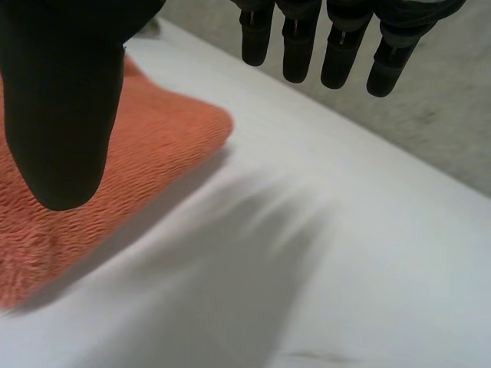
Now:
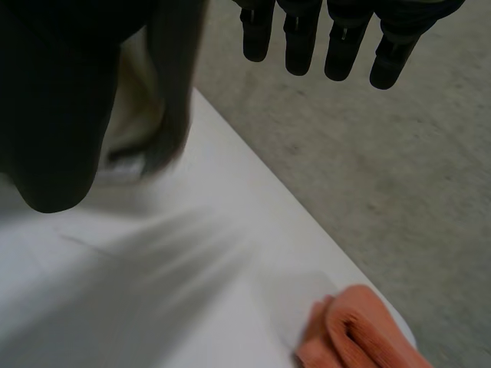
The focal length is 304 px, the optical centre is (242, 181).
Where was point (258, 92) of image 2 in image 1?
[362, 64]
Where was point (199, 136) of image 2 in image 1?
[322, 139]
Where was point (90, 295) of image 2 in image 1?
out of view
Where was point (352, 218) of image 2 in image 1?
out of view
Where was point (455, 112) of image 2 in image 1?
out of view
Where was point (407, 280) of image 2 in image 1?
out of view
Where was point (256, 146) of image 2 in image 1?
[376, 127]
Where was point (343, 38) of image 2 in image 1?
on the gripper
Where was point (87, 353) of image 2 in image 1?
out of view
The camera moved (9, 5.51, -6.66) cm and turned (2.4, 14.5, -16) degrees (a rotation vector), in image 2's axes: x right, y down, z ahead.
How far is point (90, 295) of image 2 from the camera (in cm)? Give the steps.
Match in image 1: out of view, so can't triangulate
Estimated depth ≈ 20.2 cm
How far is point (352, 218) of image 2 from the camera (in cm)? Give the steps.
Match in image 1: out of view, so can't triangulate
Estimated depth ≈ 64.2 cm
